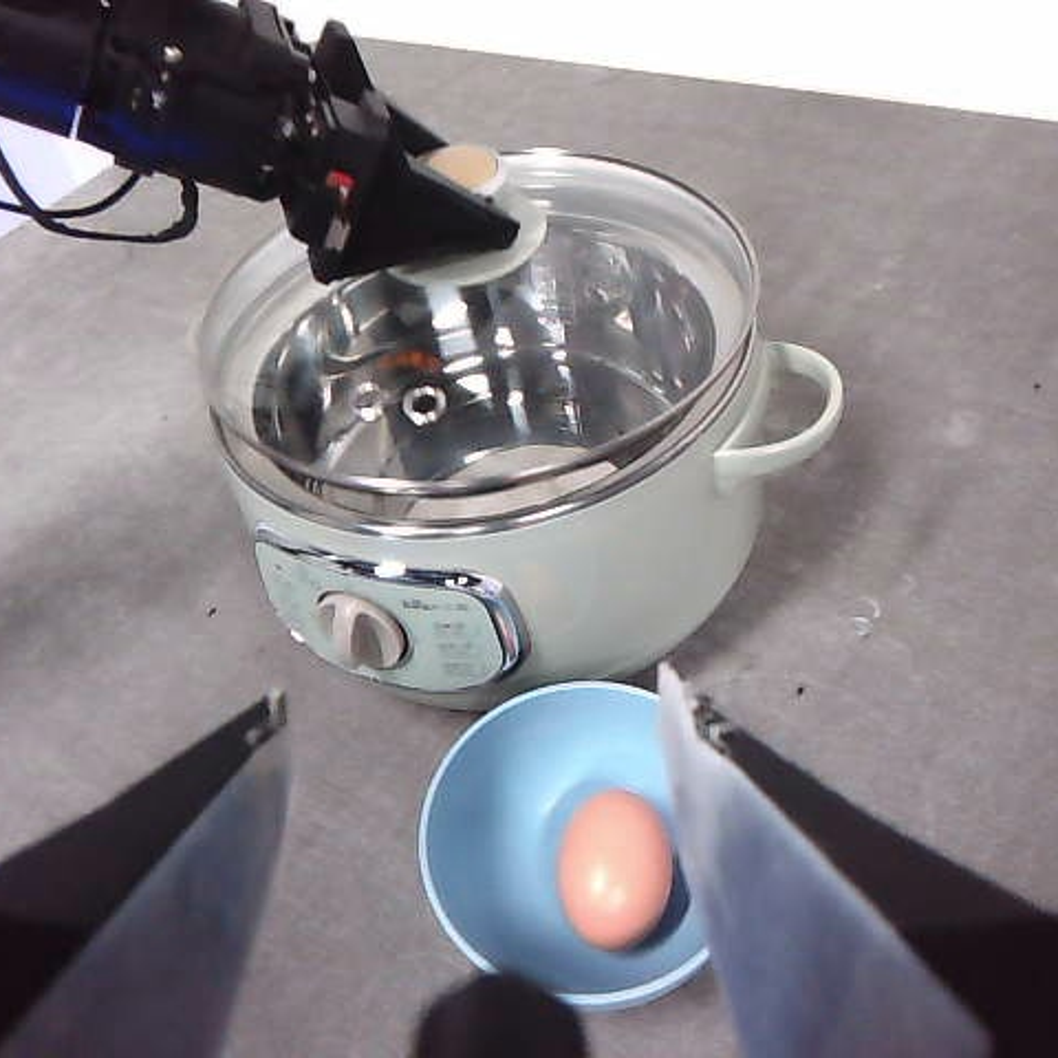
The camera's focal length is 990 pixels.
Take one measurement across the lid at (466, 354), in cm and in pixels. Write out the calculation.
True size ≈ 23.2 cm
Edge pixels: (220, 440), (752, 256)
Size in pixels = √((752 − 220)² + (440 − 256)²) = 563 px
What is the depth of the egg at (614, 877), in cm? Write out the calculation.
True size ≈ 5.6 cm
Edge pixels: (614, 790), (614, 948)
Size in pixels = 948 − 790 = 158 px
Depth = focal length × true size / size in pixels = 990 × 5.6 / 158 = 35.1 cm
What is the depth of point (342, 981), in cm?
38.8
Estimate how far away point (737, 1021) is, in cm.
10.7
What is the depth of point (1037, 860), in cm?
37.5
